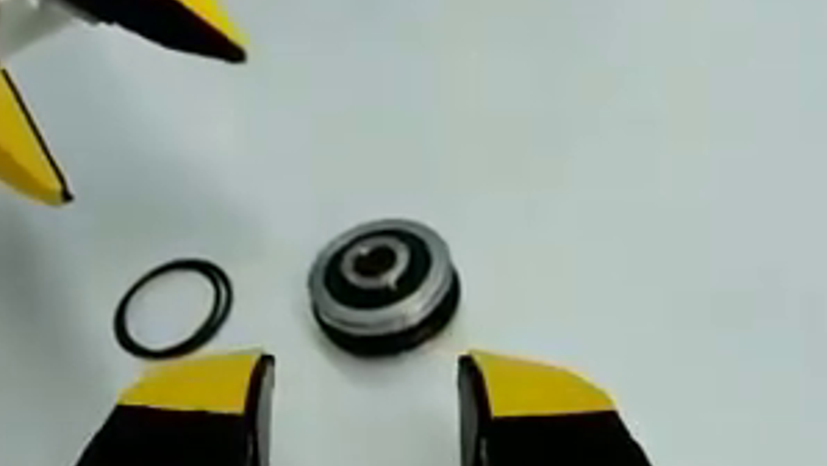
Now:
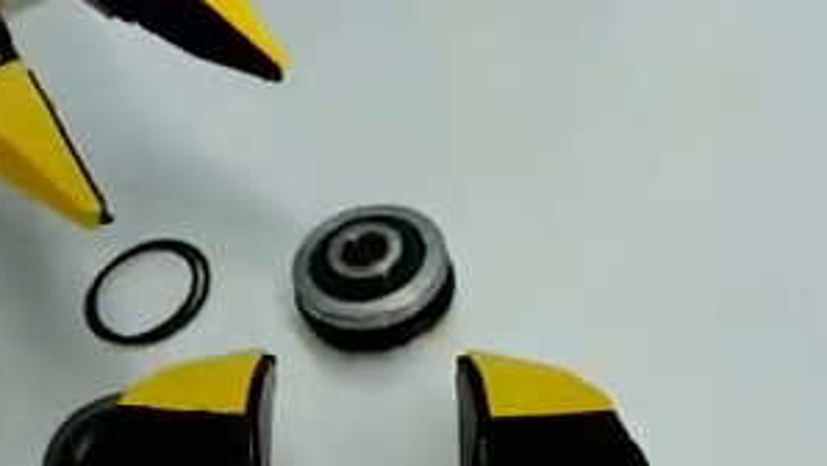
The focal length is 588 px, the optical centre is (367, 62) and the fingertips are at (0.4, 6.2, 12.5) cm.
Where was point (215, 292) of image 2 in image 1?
[236, 307]
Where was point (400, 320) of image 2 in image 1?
[409, 326]
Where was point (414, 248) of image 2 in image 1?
[421, 258]
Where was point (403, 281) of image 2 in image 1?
[411, 289]
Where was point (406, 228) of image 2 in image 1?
[413, 241]
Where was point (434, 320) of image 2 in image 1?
[440, 325]
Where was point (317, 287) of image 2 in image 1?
[332, 296]
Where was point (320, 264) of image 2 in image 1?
[334, 276]
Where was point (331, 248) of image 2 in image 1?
[344, 261]
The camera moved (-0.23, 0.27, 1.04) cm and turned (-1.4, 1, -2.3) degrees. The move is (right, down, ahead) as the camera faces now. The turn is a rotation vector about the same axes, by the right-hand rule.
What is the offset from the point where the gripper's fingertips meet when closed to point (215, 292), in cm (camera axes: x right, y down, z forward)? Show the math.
In image 1: (236, 307)
Lens distortion: too large to triangulate
Depth by eye ≈ 16.9 cm
Right of the camera ≈ -4.7 cm
Down from the camera ≈ 7.2 cm
Offset = (right, down, depth) - fingertips = (-4.7, 7.2, 16.9) - (0.4, 6.2, 12.5) = (-5.1, 1.0, 4.4) cm
Between the fingers? no
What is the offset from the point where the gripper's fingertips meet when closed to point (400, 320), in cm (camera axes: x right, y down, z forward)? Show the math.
In image 1: (409, 326)
Lens distortion: noticeable, but triangulation still works here
Without the rotation = (409, 326) rotated by (1.4, -1, 2.3) degrees = (388, 310)
Shift in x = 388 - 400 = -12 px
Pixels from centre = 388 - 367 = 21 px
Depth = (focal length × move right - pixels from centre × move ahead) / shift = (588 × (-0.23) - 21 × 1.04) / (-12) = (-135.24 - 21.84) / (-12) = -157.08 / (-12) = 13.1 cm
Right of the camera ≈ 0.8 cm
Down from the camera ≈ 6.2 cm
Offset = (right, down, depth) - fingertips = (0.8, 6.2, 13.1) - (0.4, 6.2, 12.5) = (0.4, 0.0, 0.6) cm
Between the fingers? maybe
